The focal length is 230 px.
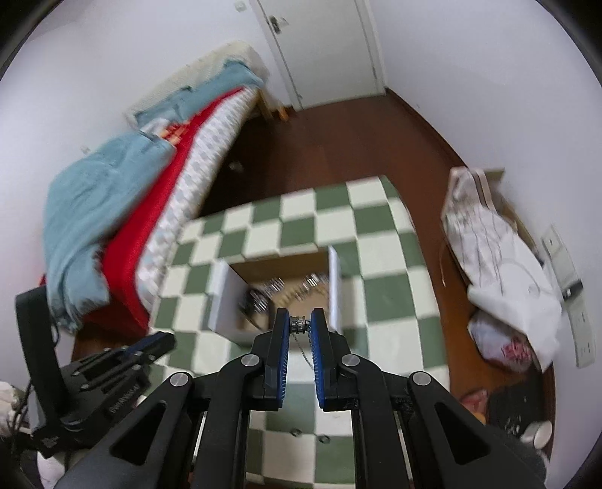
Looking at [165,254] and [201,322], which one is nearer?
[201,322]

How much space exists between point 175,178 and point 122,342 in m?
1.023

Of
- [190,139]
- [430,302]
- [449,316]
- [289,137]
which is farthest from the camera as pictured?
[289,137]

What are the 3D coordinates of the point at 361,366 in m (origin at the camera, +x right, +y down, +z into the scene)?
(0.021, 0.038, 0.072)

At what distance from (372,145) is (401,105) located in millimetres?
742

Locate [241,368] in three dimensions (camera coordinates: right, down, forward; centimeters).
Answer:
(-2.0, 3.8, 7.0)

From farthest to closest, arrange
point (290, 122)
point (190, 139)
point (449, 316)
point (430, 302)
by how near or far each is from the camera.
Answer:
1. point (290, 122)
2. point (190, 139)
3. point (449, 316)
4. point (430, 302)

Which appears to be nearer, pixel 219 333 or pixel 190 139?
pixel 219 333

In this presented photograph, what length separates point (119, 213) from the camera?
636 millimetres

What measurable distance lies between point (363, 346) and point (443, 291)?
594 mm

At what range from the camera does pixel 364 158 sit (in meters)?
1.245

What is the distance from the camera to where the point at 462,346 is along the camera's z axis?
1.912 feet

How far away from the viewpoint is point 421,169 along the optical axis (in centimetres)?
107.6

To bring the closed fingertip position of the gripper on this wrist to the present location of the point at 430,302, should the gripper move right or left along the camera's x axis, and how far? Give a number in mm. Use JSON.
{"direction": "right", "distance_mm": 195}

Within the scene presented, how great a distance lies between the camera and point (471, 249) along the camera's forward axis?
0.561 meters

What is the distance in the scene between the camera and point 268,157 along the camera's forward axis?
1567 millimetres

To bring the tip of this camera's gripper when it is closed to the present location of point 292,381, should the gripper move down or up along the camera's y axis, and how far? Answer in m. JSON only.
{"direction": "down", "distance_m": 0.146}

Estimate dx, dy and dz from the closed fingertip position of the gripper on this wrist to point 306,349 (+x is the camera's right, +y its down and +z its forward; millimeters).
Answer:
(9, 102, 195)

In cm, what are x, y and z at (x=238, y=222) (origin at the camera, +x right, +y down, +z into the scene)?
(-14.3, -7.7, 53.1)

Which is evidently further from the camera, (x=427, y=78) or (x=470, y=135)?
(x=427, y=78)

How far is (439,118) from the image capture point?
3.299 feet

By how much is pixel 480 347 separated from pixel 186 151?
1.351m

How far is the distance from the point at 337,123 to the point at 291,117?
0.590m

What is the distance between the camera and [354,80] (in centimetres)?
169.7

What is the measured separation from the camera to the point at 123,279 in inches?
19.72

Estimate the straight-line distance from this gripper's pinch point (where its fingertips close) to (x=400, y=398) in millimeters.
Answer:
77

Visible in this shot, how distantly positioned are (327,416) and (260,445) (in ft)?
0.372
